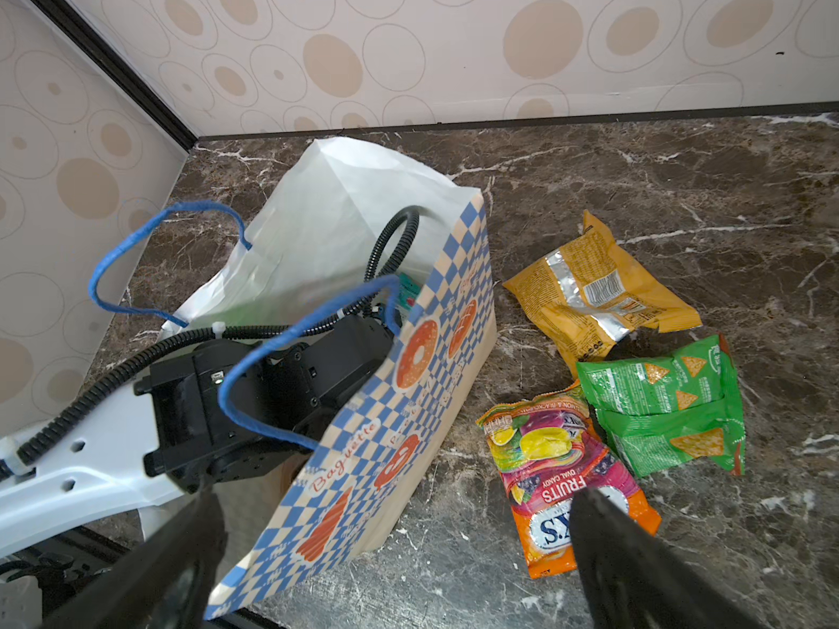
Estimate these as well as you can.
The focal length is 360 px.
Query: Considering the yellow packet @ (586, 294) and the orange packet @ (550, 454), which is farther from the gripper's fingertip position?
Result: The yellow packet
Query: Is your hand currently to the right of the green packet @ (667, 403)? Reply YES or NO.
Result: NO
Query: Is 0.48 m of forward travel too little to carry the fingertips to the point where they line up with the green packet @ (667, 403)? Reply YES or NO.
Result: NO
